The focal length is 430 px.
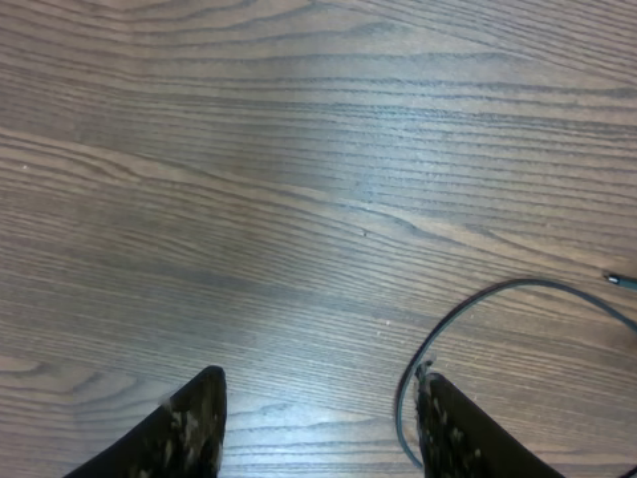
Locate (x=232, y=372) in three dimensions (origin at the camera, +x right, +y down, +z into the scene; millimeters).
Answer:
(-64, 100, 323)

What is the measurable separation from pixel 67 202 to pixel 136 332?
10.2 cm

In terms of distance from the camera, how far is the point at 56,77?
0.278 m

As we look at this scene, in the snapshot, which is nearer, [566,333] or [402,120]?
[402,120]

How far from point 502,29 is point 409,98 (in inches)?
3.03

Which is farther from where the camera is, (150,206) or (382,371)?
(382,371)

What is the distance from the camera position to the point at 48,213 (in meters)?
0.294

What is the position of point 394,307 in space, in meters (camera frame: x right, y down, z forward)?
(0.057, 0.051, 0.319)

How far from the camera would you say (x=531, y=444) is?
0.347m

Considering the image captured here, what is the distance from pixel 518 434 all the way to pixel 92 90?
16.00 inches

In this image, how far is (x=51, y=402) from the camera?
321 mm

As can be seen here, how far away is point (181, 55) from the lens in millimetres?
279

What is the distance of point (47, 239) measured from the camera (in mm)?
298

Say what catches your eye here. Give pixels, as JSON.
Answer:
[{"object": "cable", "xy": [527, 282]}]

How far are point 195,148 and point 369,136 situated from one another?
117 mm

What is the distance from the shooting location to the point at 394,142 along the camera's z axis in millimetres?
296

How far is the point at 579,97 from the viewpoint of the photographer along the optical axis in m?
0.295

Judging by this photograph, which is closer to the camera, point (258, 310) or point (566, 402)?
point (258, 310)
